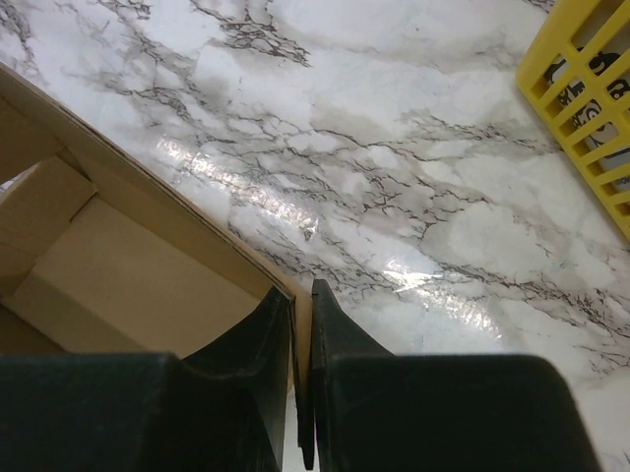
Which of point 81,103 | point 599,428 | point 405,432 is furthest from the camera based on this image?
point 81,103

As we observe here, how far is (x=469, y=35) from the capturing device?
10.31 inches

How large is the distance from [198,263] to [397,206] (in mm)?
136

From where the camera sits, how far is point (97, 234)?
26.0 cm

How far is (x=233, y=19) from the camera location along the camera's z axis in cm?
27.2

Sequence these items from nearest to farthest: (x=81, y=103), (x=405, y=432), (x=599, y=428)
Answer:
1. (x=405, y=432)
2. (x=599, y=428)
3. (x=81, y=103)

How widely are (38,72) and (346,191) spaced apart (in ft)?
0.783

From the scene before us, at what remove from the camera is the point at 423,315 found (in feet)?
0.810

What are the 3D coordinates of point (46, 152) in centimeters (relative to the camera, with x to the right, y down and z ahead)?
(-15.2, -4.8, 21.4)

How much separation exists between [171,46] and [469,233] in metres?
0.243

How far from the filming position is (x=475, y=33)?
10.30 inches

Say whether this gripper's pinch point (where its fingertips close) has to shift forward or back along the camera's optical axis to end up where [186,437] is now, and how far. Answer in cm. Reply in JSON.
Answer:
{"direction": "back", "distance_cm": 10.6}

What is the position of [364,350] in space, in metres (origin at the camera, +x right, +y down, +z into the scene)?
(0.010, 0.024, 0.082)

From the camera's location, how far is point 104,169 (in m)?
0.229

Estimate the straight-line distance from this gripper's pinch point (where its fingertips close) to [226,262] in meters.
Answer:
0.106

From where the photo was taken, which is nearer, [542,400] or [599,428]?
[542,400]

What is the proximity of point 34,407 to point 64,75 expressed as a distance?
1.048 ft

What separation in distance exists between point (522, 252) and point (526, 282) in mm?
20

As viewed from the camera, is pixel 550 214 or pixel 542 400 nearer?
pixel 542 400

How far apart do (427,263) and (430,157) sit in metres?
0.070

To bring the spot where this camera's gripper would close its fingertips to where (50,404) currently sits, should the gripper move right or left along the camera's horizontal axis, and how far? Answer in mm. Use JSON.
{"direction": "left", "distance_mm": 16}

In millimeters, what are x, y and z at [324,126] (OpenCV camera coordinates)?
(5, -76, 261)

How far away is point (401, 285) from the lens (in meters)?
0.249

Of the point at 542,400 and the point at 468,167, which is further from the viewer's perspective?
the point at 468,167

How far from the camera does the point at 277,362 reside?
0.093 metres

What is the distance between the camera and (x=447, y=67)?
10.26 inches

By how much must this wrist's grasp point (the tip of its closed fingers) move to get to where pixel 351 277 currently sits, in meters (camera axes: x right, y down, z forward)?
(0.028, 0.006, 0.102)
